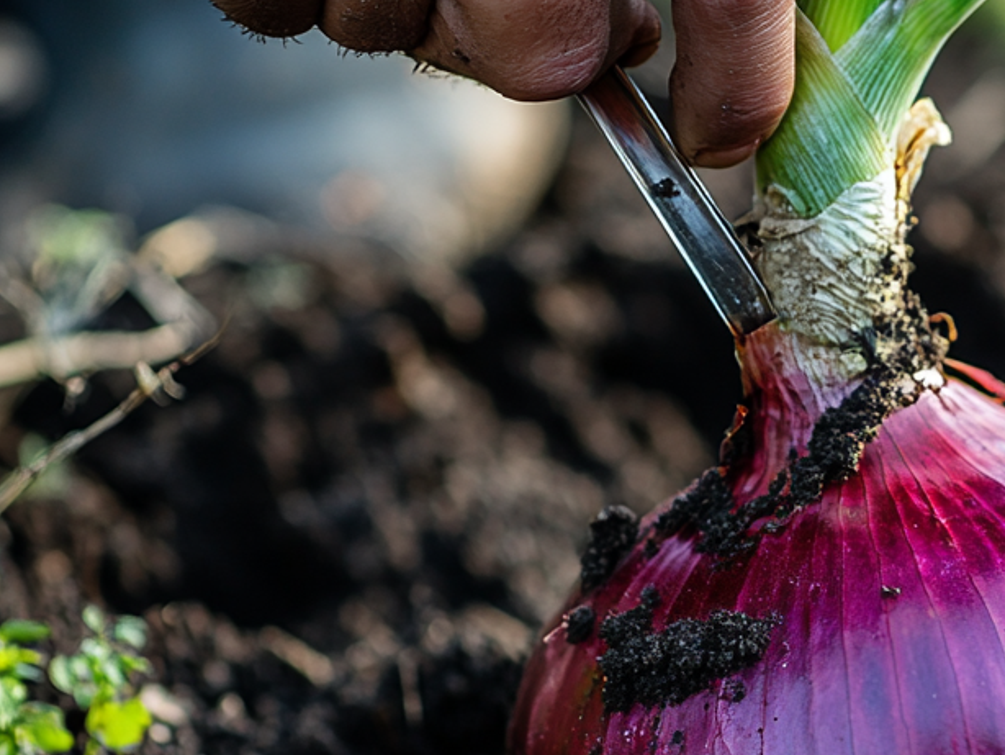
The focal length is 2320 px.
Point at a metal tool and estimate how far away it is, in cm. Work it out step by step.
Pixel: (678, 202)
Endpoints: (598, 79), (758, 326)
Size in pixels = √((758 - 598)² + (326 - 79)²) = 294 px
True size ≈ 3.9 cm
Depth = focal length · true size / size in pixels = 2320 · 3.9 / 294 = 30.8 cm
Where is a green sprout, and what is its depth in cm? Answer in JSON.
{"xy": [105, 685], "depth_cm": 31.3}
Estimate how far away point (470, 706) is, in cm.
36.0
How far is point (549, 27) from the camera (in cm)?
28.0
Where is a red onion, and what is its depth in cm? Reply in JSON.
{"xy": [905, 693], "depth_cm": 27.9}
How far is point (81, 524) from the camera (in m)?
0.424
